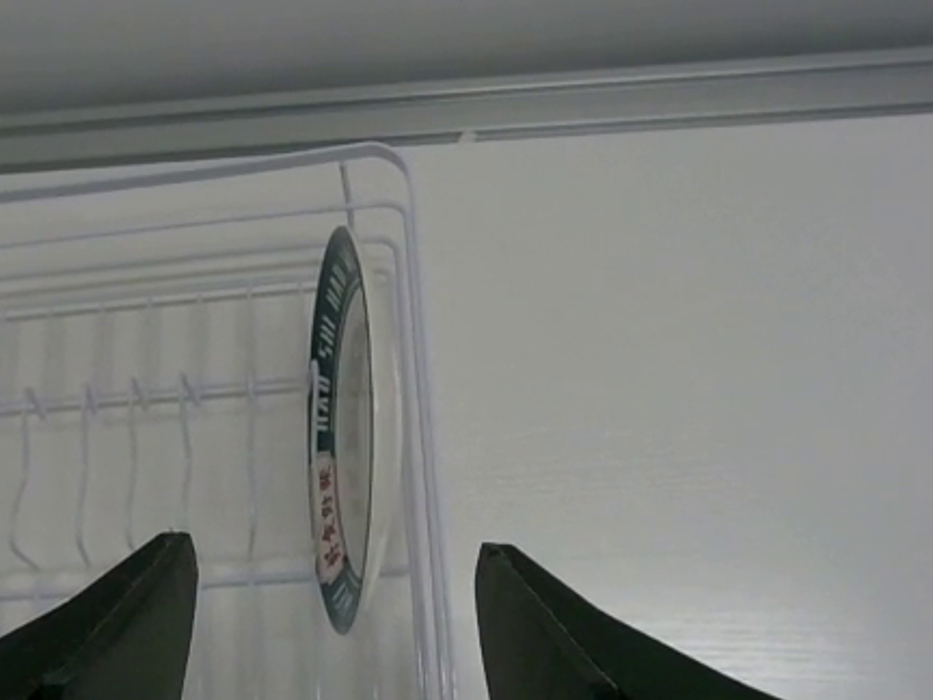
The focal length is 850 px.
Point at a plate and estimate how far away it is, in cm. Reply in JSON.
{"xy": [344, 485], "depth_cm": 44.4}
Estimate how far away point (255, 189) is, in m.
0.54
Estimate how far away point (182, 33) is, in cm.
51.9
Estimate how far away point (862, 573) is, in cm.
43.4
